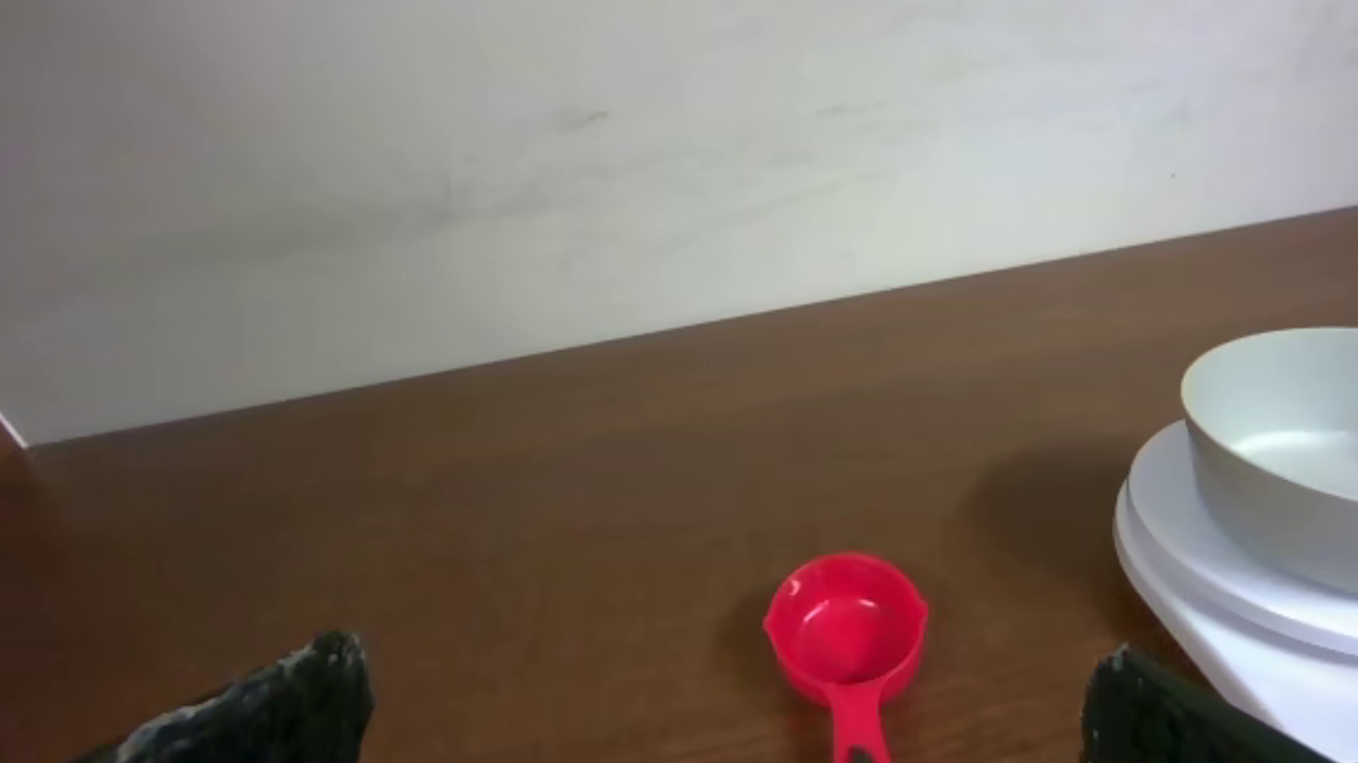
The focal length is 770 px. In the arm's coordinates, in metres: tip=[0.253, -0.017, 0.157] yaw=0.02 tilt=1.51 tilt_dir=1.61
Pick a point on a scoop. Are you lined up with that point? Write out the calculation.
Scoop: pixel (851, 638)
Going straight down, the gripper lands: below the image
Error right in the image ≈ 0.017 m
Error up in the image ≈ 0.153 m
Image right, in the arm's axes = (cos(yaw), sin(yaw)) = (cos(0.02), sin(0.02)) = (1.000, 0.020)
Image up, in the arm's axes = (-sin(yaw), cos(yaw)) = (-0.020, 1.000)
Move = error right * image right + error up * image up = 0.017 * (1.000, 0.020) + 0.153 * (-0.020, 1.000) = (0.014, 0.153) m
New position = tip + move = (0.253, -0.017) + (0.014, 0.153) = (0.267, 0.136) m
Length of the move = sqrt(0.014^2 + 0.153^2) = 0.154 m
Lined up (within 0.02 m)? 0.154 >= 0.02, so no
